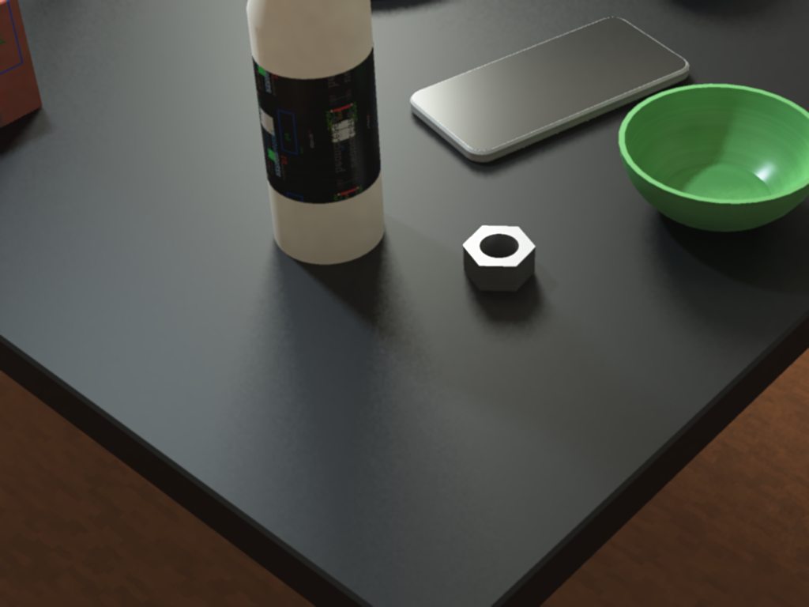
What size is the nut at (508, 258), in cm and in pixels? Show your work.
Actual span ≈ 3.6 cm
Edges: (464, 258), (534, 258)
Apparent span = 534 - 464 = 70 px
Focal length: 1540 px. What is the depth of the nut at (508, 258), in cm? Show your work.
Depth = focal length * actual span / apparent span = 1540 * 3.6 / 70 = 79.2 cm
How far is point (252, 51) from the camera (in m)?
0.754
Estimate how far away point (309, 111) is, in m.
0.751
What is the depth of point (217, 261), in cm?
82.1
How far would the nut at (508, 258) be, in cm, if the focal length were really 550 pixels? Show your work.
Depth = focal length * actual span / apparent span = 550 * 3.6 / 70 = 28.3 cm
